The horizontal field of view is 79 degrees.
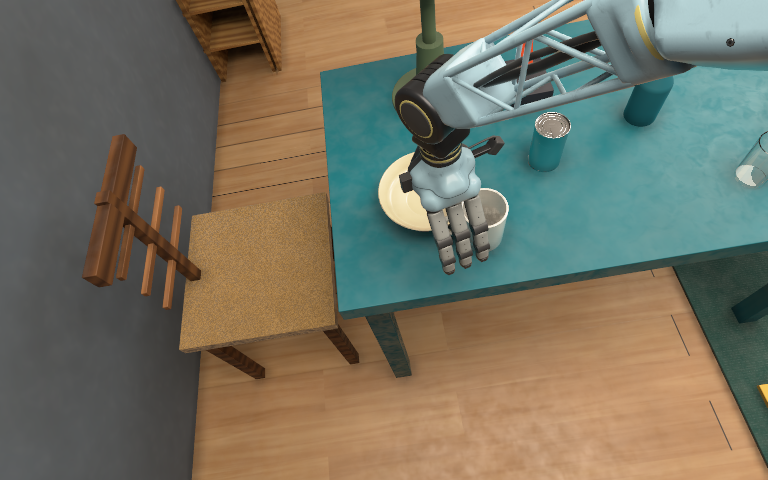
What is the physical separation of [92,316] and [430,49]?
3.474 feet

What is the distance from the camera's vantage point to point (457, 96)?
0.480 meters

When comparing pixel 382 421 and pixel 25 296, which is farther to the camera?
pixel 382 421

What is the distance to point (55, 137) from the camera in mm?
1175

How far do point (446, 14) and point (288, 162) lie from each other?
1.178 metres

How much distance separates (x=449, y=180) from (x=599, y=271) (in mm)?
419

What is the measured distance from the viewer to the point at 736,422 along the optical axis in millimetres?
1395

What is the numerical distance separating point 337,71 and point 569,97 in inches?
37.60

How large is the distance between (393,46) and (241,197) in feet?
3.614

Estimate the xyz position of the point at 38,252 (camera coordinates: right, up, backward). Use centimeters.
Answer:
(-78.5, -2.8, -105.9)

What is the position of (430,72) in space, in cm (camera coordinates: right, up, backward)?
(5.4, 19.6, -54.6)

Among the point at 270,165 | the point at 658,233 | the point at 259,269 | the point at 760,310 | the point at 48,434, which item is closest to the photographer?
the point at 658,233

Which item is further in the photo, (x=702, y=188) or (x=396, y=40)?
(x=396, y=40)

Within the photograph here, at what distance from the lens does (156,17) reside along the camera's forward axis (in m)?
1.836

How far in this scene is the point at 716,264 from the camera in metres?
1.613

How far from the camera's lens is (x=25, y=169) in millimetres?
1063

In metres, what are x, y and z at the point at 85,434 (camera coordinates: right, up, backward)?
(-0.708, -0.461, -1.105)

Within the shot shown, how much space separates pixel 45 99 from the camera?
116.3 centimetres

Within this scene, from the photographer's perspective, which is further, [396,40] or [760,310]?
[396,40]

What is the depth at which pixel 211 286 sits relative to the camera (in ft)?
4.261

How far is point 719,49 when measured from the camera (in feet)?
0.802

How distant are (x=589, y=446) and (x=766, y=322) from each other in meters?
0.712

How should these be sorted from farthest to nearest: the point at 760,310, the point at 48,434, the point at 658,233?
the point at 760,310
the point at 48,434
the point at 658,233
